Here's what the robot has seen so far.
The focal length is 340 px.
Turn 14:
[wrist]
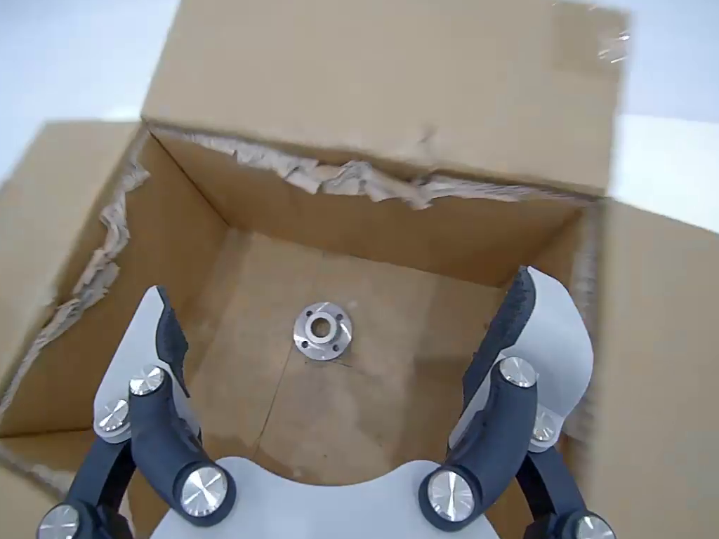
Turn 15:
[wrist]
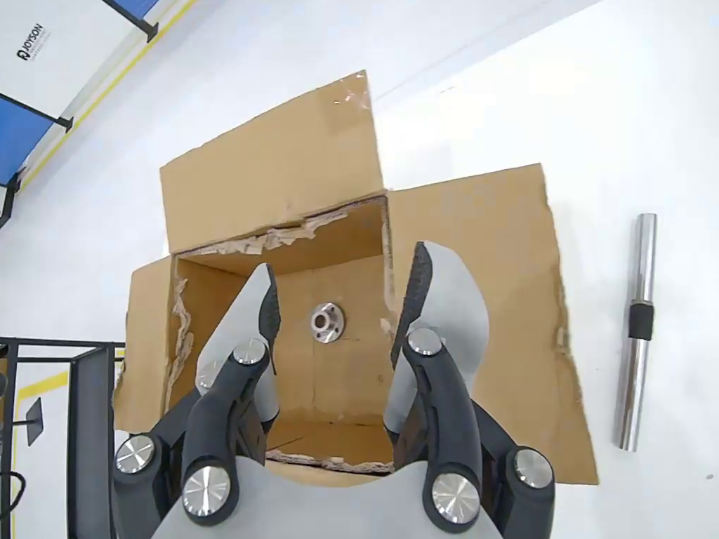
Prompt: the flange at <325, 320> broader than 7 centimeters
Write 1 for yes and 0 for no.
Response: 0

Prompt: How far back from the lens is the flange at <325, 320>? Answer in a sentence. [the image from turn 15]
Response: The camera is 47.6 centimeters from the flange at <325, 320>.

